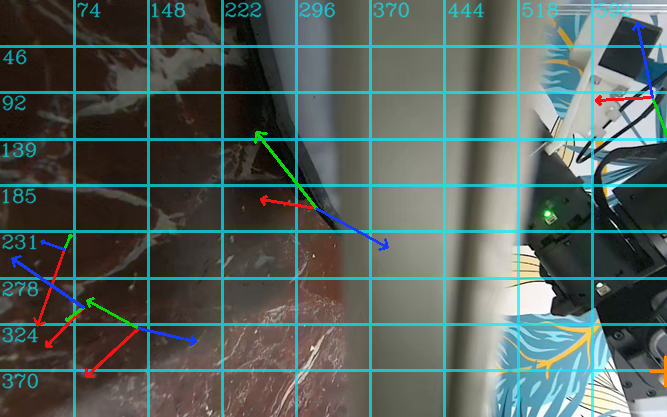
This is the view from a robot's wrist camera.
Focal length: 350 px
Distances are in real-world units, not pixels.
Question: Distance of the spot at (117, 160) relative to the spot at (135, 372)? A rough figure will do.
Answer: Around 10 cm.

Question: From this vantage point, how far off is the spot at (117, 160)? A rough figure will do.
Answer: Around 18 cm.

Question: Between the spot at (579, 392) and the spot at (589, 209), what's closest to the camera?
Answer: The spot at (589, 209).

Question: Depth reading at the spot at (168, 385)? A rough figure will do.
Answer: Around 22 cm.

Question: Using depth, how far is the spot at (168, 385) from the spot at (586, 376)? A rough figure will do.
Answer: Around 73 cm.

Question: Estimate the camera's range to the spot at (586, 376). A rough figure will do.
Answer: Around 59 cm.

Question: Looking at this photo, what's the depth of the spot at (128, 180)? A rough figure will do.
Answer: Around 18 cm.

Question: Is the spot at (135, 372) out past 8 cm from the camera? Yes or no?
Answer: Yes.

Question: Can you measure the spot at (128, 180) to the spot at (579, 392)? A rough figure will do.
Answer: Around 80 cm.

